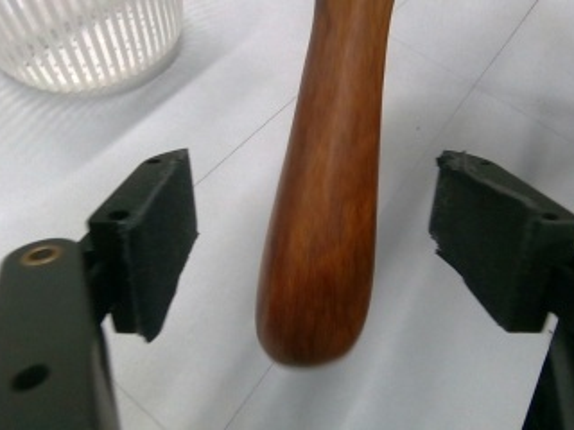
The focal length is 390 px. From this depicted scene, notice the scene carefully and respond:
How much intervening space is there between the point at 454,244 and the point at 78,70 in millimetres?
219

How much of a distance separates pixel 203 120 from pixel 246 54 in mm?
70

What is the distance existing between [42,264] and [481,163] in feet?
0.340

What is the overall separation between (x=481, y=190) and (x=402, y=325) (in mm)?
122

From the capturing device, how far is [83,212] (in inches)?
7.94

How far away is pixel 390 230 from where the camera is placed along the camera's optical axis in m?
0.222

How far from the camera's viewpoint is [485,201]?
0.090 meters

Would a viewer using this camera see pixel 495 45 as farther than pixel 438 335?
Yes

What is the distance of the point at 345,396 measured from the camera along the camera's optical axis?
0.575 feet

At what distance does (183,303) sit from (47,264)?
0.117 metres

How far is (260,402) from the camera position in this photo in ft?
0.555

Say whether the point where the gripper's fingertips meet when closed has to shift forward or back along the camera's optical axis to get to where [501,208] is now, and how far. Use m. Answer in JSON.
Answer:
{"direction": "back", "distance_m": 0.023}

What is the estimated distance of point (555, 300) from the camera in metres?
0.078

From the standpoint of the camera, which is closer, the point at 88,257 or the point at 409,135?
the point at 88,257

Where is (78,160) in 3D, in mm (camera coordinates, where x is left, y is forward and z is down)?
(116, 216, -30)

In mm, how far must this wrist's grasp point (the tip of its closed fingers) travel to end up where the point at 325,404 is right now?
111

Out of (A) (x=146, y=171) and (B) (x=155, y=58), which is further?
(B) (x=155, y=58)

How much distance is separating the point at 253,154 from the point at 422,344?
0.460ft

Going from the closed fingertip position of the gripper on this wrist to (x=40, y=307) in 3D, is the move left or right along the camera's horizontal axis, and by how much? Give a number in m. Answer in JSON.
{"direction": "left", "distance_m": 0.045}

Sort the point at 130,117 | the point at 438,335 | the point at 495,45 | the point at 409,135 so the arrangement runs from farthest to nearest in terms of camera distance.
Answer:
the point at 495,45 → the point at 409,135 → the point at 130,117 → the point at 438,335

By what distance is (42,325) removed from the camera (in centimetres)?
5.9

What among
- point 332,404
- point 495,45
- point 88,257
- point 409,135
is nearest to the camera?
point 88,257

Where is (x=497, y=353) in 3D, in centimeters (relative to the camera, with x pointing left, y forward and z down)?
(-10.6, 19.5, 7.0)

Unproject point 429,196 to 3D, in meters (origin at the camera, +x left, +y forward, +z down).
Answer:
(-0.088, 0.239, -0.012)

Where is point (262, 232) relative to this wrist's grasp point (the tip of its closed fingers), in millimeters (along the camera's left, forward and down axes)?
(18, 103, 14)

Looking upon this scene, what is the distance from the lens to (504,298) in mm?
84

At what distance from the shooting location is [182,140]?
23.3cm
